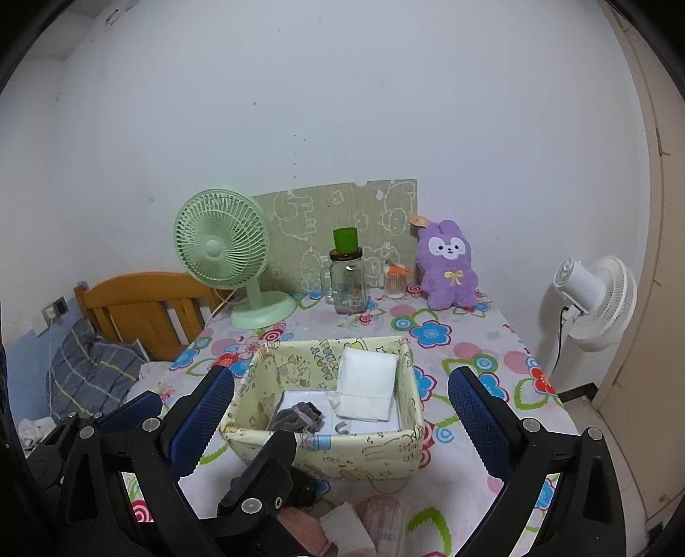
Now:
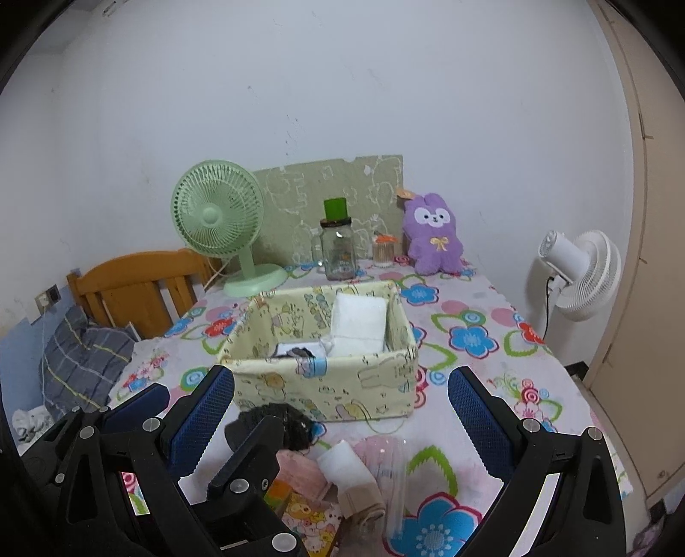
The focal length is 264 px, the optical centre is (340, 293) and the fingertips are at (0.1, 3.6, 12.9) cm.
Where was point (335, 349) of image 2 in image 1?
[341, 407]
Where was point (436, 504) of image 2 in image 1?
out of view
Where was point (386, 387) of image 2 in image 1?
[390, 458]
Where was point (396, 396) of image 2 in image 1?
[399, 464]
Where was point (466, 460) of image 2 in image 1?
[462, 522]
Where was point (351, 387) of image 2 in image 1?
[355, 459]
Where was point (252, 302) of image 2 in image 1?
[257, 353]
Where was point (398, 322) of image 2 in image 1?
[407, 390]
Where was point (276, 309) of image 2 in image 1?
[282, 360]
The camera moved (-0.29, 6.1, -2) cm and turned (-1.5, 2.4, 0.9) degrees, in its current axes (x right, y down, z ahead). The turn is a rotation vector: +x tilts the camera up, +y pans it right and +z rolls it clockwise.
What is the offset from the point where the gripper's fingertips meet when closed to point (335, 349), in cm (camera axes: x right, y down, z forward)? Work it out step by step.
Same point in image 1: (341, 407)
Lens distortion: too large to triangulate
Depth ~ 33.1 cm
Right of the camera ~ -0.7 cm
Down from the camera ~ 7.2 cm
From the fingertips = (right, down, depth) - fingertips = (-0.7, 7.2, 33.1) - (0.1, 3.6, 12.9) = (-0.8, 3.6, 20.2) cm
Would the fingertips close on that exact spot? no
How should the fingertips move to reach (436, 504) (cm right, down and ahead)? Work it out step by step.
Same point in image 1: out of view, so can't triangulate
Depth ~ 16.6 cm
Right of the camera ~ 8.4 cm
Down from the camera ~ 18.6 cm
From the fingertips = (right, down, depth) - fingertips = (8.4, 18.6, 16.6) - (0.1, 3.6, 12.9) = (8.3, 15.0, 3.7) cm
Would the fingertips close on that exact spot? no
